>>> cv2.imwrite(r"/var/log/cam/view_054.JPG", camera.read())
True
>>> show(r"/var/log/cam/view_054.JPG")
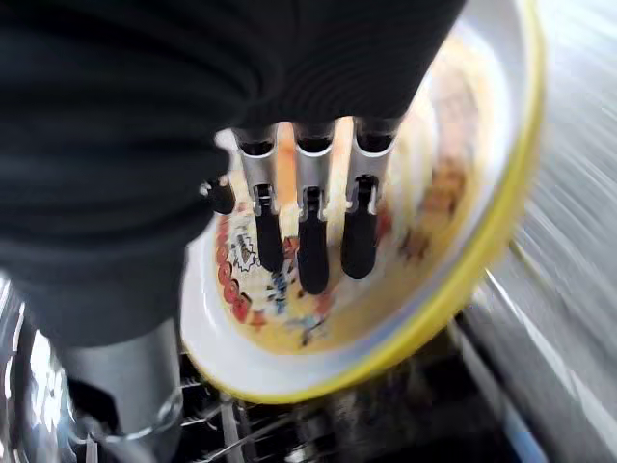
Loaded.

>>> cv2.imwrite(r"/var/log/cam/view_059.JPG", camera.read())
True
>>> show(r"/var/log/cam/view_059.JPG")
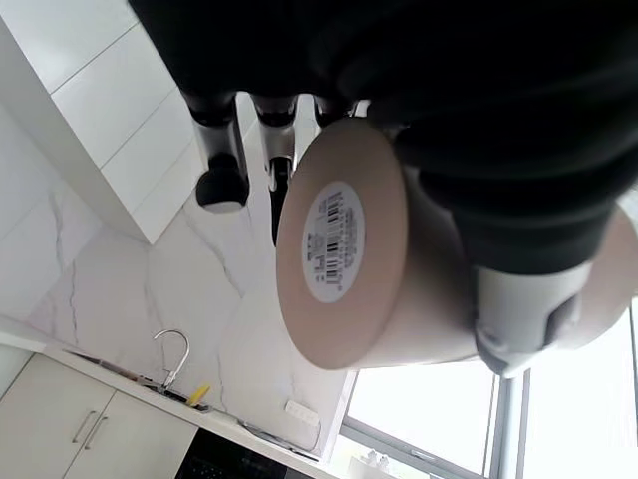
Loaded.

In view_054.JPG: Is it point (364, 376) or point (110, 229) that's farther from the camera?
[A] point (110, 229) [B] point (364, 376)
B
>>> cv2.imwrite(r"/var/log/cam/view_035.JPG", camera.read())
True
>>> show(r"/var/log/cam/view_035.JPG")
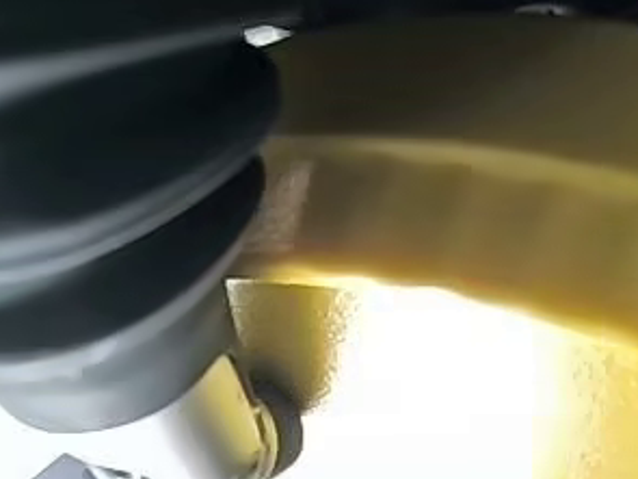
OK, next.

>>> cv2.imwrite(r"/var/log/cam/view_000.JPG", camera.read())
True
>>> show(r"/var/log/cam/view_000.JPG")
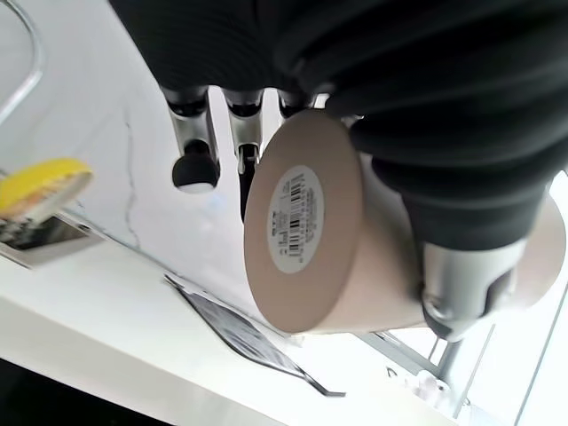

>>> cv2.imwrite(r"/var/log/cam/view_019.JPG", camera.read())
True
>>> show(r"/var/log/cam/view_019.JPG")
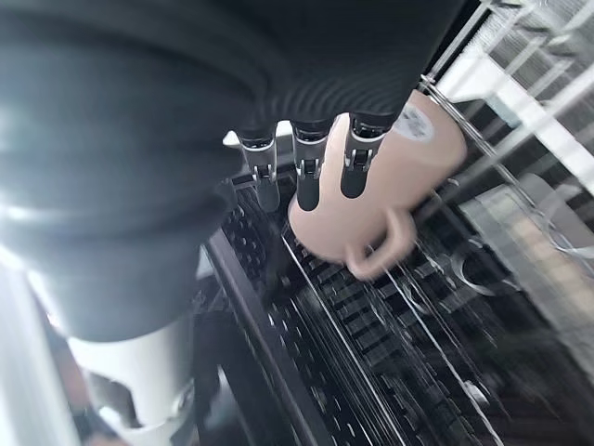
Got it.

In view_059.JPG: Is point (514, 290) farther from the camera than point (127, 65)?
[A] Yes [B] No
B
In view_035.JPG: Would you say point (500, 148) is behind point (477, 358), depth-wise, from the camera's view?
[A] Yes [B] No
B
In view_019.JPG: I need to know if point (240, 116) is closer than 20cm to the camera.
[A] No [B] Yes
B
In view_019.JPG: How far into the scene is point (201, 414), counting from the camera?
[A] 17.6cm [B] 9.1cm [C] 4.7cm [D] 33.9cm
A
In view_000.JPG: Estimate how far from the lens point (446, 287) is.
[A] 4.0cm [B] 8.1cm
B
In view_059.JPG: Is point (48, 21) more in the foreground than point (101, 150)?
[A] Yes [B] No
A
